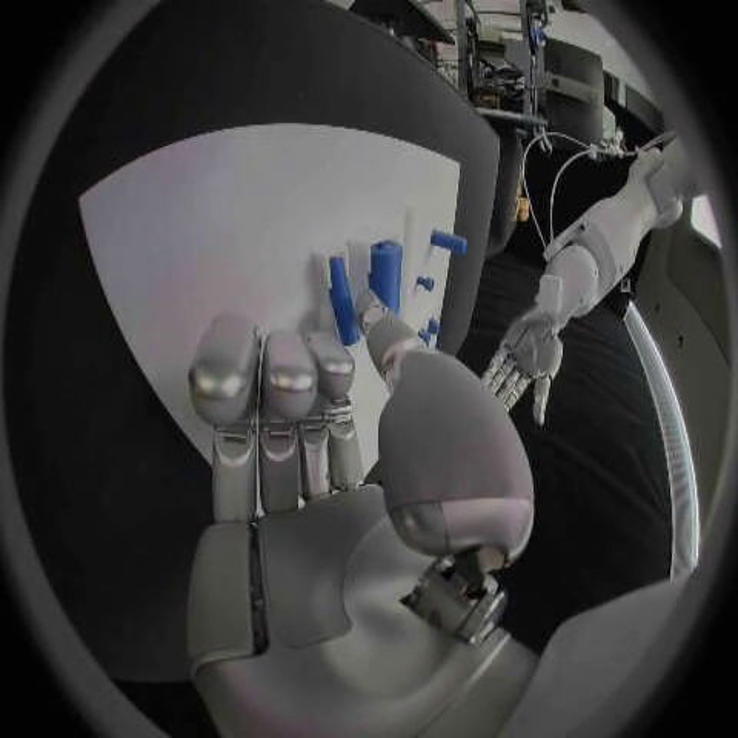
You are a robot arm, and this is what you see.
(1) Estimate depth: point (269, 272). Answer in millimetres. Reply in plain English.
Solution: Point (269, 272) is at a depth of 115 millimetres.
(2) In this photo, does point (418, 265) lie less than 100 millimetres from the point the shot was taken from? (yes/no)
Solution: No
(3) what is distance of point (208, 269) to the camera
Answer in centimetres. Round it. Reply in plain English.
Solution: The camera sees point (208, 269) at a depth of 9 centimetres.
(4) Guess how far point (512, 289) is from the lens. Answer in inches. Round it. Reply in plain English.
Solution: Point (512, 289) is at a depth of 59 inches.
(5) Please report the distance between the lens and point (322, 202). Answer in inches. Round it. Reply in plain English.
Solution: Measured from the camera, point (322, 202) is 5 inches away.
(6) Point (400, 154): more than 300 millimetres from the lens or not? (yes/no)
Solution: No
